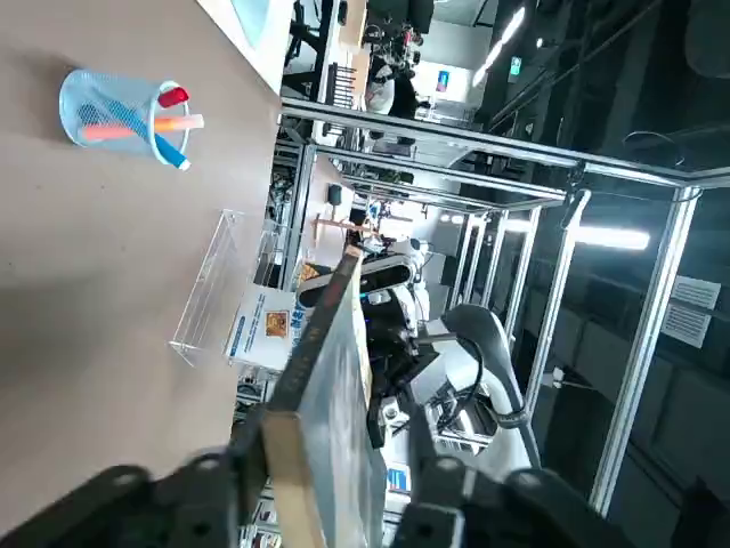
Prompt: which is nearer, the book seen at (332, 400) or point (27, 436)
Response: book seen at (332, 400)

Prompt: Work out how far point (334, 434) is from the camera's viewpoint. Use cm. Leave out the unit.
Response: 15.7

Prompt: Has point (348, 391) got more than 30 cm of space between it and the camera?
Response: no

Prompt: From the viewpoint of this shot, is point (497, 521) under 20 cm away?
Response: yes

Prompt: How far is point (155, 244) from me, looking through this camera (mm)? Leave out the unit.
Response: 707

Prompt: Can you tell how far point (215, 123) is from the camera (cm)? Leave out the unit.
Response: 84.7

